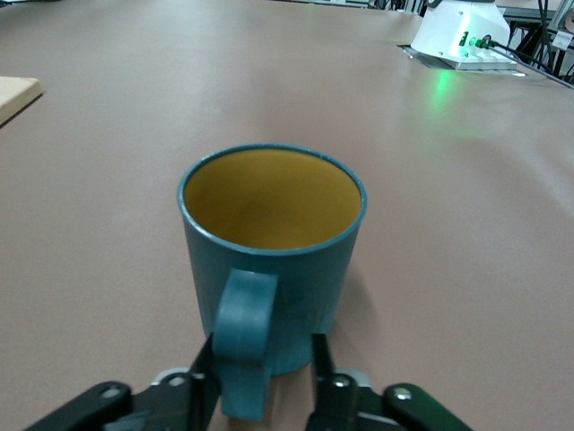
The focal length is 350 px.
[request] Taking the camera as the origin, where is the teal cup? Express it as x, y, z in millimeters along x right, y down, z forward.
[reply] (-9, -5, 201)
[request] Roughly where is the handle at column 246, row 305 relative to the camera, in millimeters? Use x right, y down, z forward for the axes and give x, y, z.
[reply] (-14, 28, 112)
